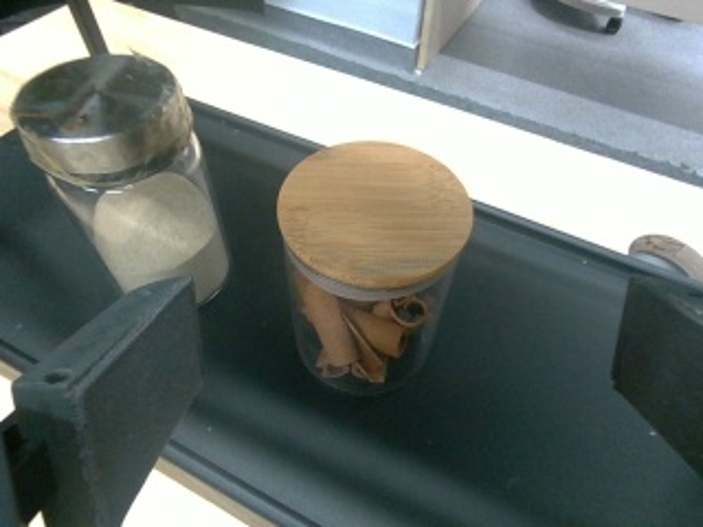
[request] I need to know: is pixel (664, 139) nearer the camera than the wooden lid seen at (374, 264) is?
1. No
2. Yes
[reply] 1
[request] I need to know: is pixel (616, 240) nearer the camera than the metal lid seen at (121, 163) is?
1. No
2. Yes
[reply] 1
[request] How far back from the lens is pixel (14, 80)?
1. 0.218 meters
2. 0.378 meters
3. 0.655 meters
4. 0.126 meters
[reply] 2
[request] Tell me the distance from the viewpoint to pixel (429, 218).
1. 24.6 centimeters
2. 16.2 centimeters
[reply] 2
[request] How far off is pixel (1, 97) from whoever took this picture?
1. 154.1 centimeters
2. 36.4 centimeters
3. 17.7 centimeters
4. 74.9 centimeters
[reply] 2
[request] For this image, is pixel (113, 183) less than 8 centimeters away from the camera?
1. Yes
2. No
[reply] 2
